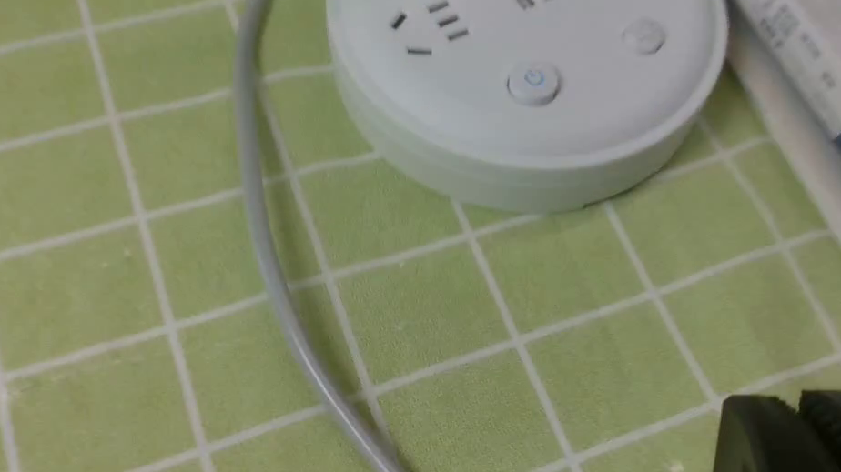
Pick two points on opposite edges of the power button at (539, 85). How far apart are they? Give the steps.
True size ≈ 1.7 cm
Edges: (506, 85), (560, 85)
Size in pixels = 560 - 506 = 54 px
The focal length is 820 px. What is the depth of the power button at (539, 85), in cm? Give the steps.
Depth = focal length * true size / size in pixels = 820 * 1.7 / 54 = 25.8 cm
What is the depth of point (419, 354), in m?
0.256
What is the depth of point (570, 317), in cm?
26.5
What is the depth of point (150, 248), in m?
0.268
